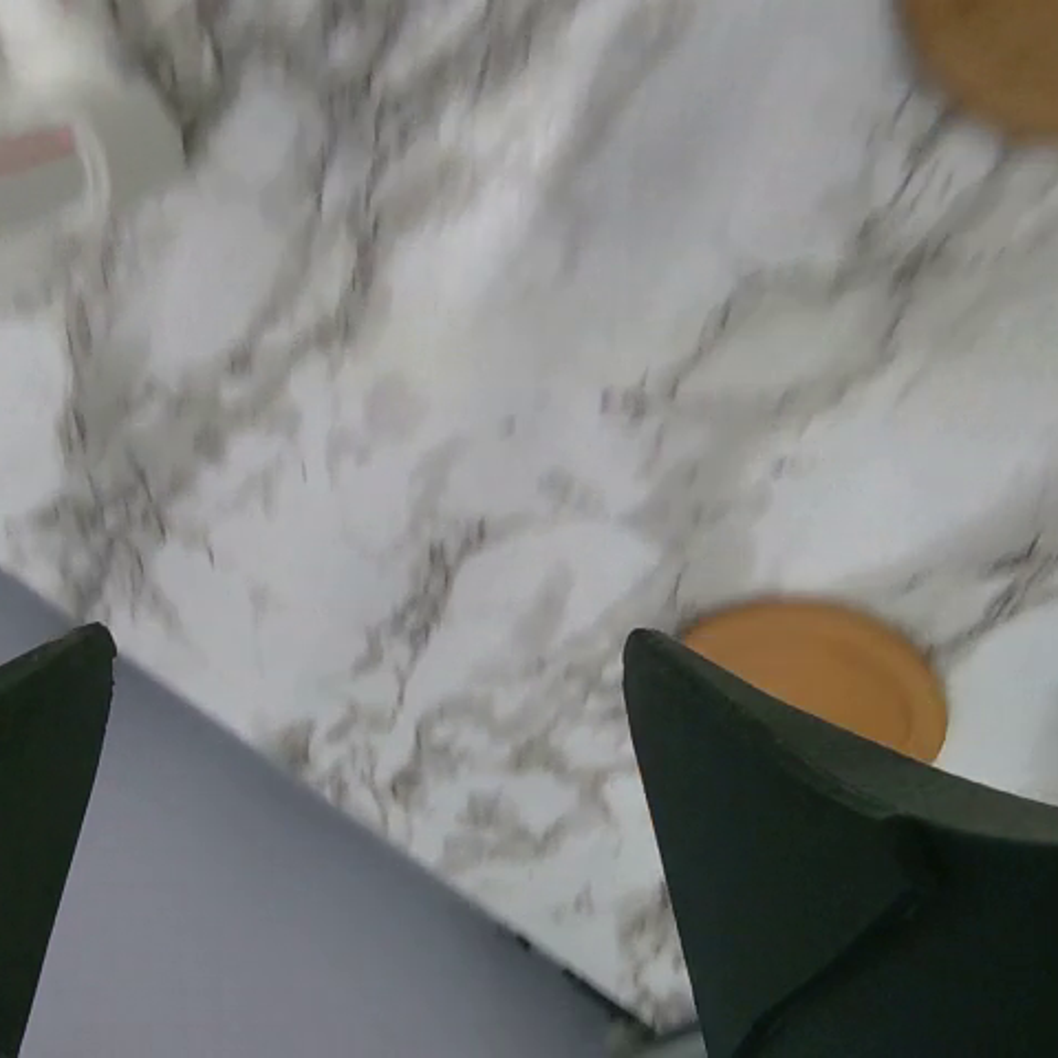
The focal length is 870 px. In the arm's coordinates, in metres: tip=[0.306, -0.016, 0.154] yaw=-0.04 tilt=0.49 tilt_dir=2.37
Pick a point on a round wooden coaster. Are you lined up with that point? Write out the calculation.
Round wooden coaster: pixel (827, 660)
Going straight down, the gripper lands at: (558, 373)
Error right in the image ≈ 0.095 m
Error up in the image ≈ -0.082 m
Image right, in the arm's axes = (cos(yaw), sin(yaw)) = (cos(-0.04), sin(-0.04)) = (0.999, -0.040)
Image up, in the arm's axes = (-sin(yaw), cos(yaw)) = (0.040, 0.999)
Move = error right × image right + error up × image up = 0.095 × (0.999, -0.040) + (-0.082) × (0.040, 0.999) = (0.092, -0.086) m
Goal = tip + move = (0.306, -0.016) + (0.092, -0.086) = (0.398, -0.102) m
Length of the move = √(0.092² + (-0.086)²) = 0.126 m
Lined up (within 0.02 m)? 0.126 ≥ 0.02, so no
